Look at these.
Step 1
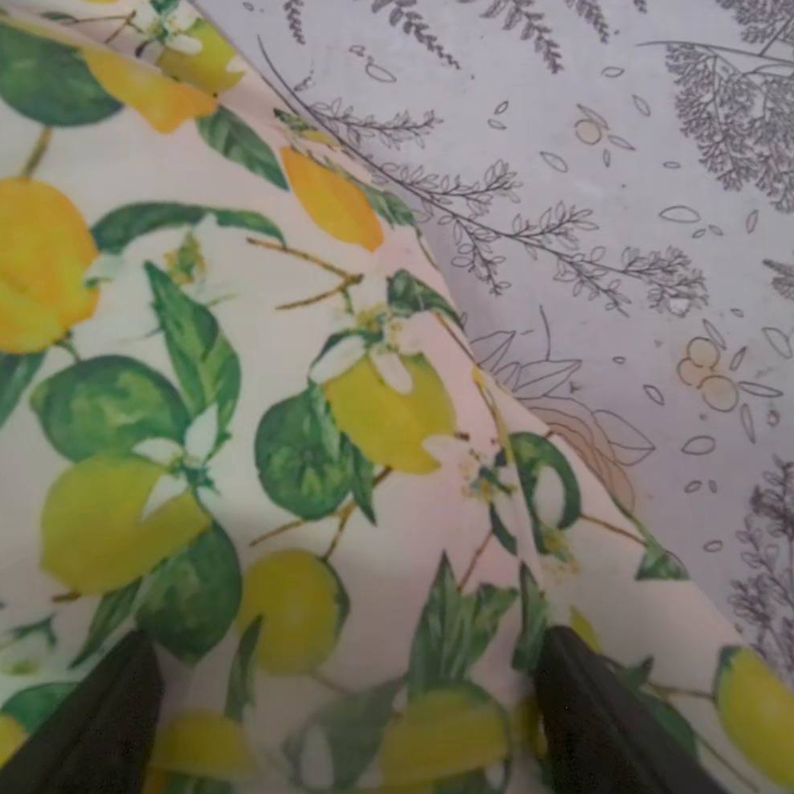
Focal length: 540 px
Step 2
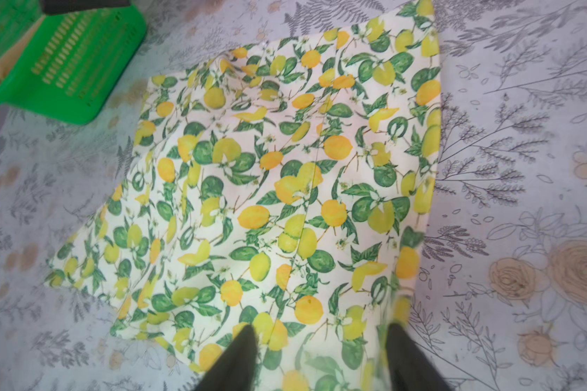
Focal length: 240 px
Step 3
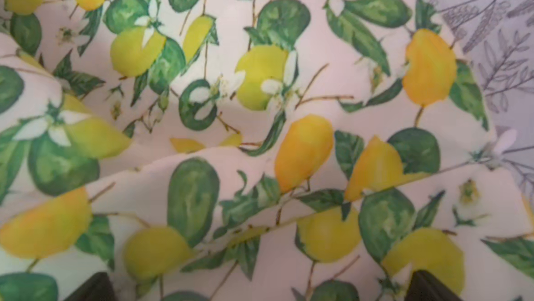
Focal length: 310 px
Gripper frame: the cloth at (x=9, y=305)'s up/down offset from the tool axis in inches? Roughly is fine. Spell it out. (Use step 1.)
Two inches up.
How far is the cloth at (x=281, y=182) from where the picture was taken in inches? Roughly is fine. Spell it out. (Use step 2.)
Eight inches.
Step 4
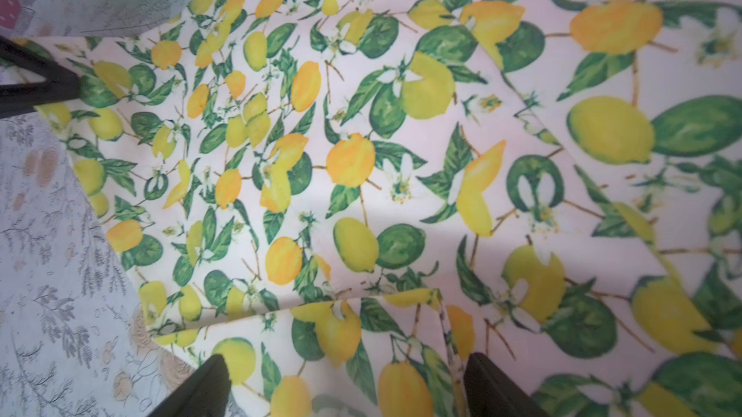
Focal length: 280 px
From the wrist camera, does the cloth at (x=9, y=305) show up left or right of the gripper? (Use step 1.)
Left.
